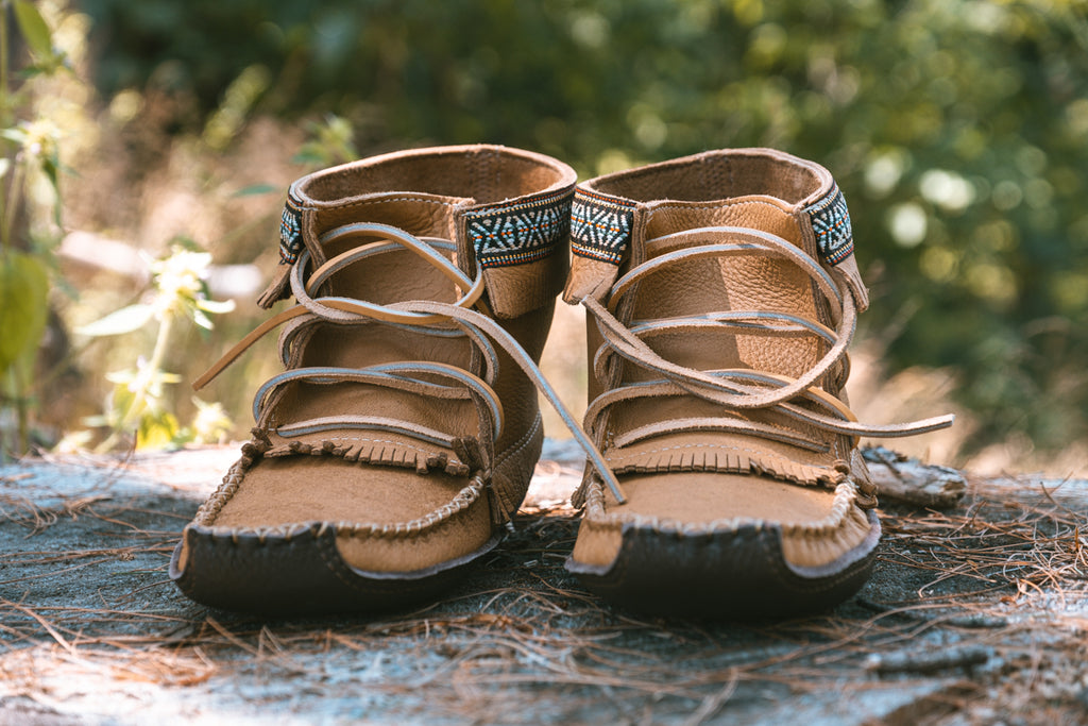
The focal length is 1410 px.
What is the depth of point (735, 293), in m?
0.467
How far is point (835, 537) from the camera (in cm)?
39.3
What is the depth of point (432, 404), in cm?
47.2
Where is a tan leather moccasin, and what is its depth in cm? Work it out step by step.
Position in the image: (721, 388)
Edge pixels: (709, 152), (737, 613)
Size in the image = sqrt((737 - 709)**2 + (613 - 152)**2) = 462 px
Actual size ~ 14.8 cm
Depth = focal length * actual size / size in the image = 1410 * 14.8 / 462 = 45.2 cm
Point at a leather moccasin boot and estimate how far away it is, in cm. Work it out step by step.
Position in the image: (392, 384)
Edge pixels: (287, 609), (496, 149)
Size in the image = sqrt((496 - 287)**2 + (609 - 149)**2) = 505 px
Actual size ~ 16.8 cm
Depth = focal length * actual size / size in the image = 1410 * 16.8 / 505 = 46.9 cm
